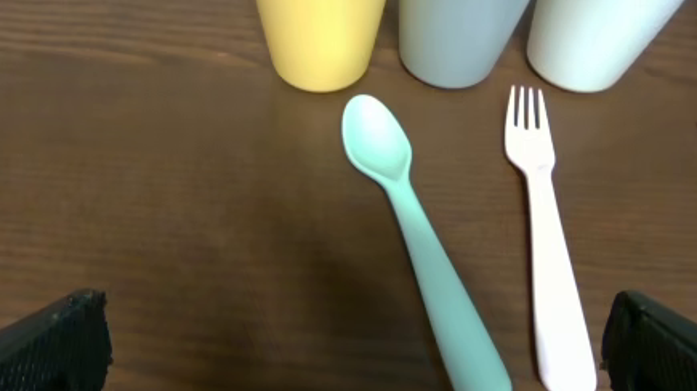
(1) Suppose the image is cut in two down the middle and only the right piece is saved. Is the pale round cup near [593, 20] in the saved piece?
Solution: yes
(2) Suppose someone nudged the pale round cup closer to the gripper. In the camera's view, would it shift left or right?
Solution: left
